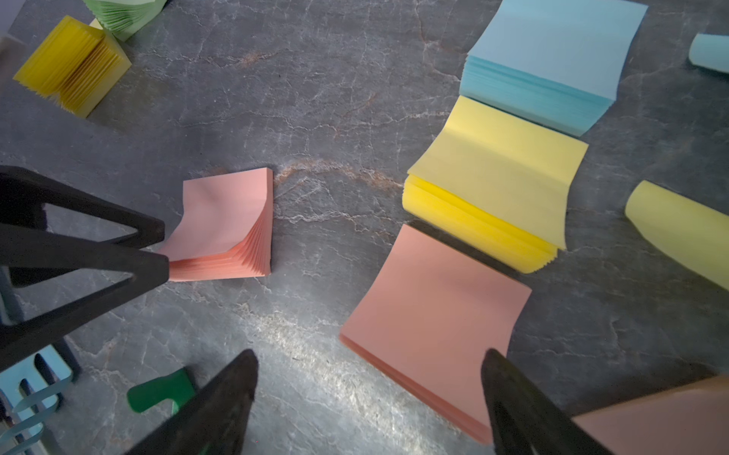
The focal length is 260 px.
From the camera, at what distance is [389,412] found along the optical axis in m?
0.152

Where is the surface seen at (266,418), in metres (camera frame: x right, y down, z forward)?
(-0.066, 0.122, 0.169)

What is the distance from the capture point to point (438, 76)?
0.181 m

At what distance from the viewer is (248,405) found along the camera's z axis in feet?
0.300

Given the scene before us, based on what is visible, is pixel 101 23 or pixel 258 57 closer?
pixel 258 57

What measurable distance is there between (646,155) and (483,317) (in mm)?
125

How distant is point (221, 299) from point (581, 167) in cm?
25.5

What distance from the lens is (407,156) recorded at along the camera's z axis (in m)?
0.177

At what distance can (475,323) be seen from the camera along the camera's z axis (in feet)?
0.457

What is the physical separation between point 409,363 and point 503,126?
13.6 cm

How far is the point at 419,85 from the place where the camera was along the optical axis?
0.602 feet

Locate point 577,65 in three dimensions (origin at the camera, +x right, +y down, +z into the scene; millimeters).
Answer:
(117, -80, 140)

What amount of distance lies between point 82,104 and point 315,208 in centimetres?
28.8

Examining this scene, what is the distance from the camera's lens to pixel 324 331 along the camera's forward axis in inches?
6.68

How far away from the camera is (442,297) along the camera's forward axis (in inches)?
5.76

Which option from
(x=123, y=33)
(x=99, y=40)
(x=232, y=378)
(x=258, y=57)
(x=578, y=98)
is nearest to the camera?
(x=232, y=378)

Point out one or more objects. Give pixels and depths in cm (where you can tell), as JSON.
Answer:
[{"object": "blue page", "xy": [710, 54]}, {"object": "yellow page", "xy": [678, 232]}, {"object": "salmon page", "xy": [663, 421], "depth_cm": 12.2}]

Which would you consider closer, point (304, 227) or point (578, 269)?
point (578, 269)
